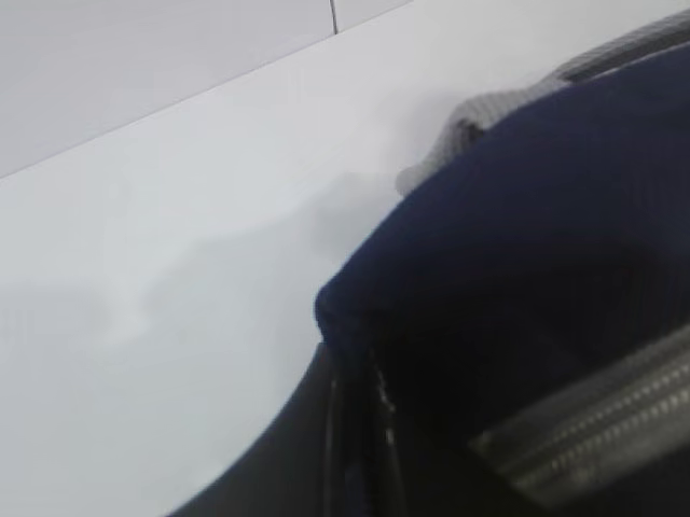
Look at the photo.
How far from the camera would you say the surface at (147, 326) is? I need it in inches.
Depth: 12.6in.

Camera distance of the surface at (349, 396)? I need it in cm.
It's roughly 9.9cm from the lens.

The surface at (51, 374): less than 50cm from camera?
Yes

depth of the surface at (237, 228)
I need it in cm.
Estimated at 36.5cm.

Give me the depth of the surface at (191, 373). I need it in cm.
Roughly 30.0cm.

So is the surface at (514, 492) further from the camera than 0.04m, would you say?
Yes

